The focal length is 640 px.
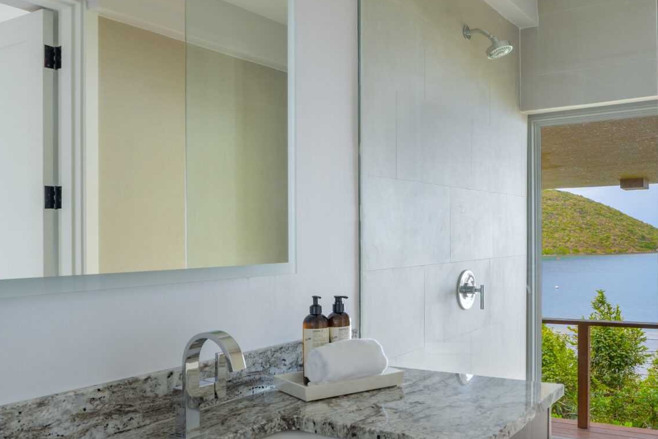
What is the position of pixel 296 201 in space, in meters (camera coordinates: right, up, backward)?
(-0.08, 0.05, -1.65)

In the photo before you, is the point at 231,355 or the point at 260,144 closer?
the point at 231,355

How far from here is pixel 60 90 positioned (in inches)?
43.4

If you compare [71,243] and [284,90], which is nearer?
[71,243]

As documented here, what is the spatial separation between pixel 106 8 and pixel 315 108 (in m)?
0.65

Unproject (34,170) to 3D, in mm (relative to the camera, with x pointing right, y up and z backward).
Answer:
(-463, 79, -1066)

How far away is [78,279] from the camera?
45.3 inches

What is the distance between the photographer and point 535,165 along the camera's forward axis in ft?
5.21

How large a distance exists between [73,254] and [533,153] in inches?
42.5

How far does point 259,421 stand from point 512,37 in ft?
3.66

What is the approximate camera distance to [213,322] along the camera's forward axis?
4.64 ft

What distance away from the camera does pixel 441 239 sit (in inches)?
69.5

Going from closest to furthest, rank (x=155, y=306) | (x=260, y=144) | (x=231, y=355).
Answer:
1. (x=231, y=355)
2. (x=155, y=306)
3. (x=260, y=144)

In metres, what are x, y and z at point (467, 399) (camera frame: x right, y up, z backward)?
(0.29, -0.38, -1.33)

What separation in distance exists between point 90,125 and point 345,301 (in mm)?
890

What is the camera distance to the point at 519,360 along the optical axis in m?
1.63

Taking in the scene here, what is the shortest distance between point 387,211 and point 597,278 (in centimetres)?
61

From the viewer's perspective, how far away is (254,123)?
1.54 meters

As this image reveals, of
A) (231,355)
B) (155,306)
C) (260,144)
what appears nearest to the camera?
(231,355)

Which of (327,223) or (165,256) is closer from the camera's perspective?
(165,256)

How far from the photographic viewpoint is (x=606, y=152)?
59.4 inches

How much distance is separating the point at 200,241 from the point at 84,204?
0.93ft

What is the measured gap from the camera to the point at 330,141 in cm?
177
